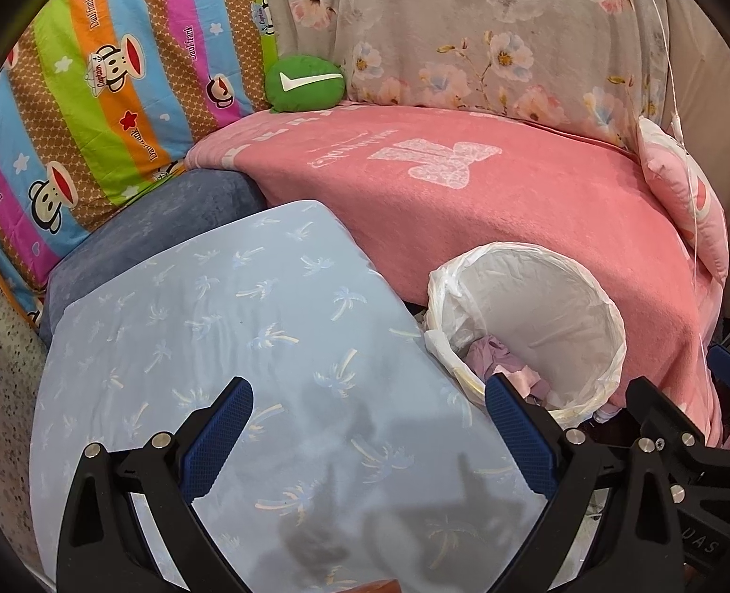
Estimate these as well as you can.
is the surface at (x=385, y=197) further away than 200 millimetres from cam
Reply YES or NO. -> YES
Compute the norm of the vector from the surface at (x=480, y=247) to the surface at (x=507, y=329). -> ~177 millimetres
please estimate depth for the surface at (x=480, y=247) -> ~351 millimetres
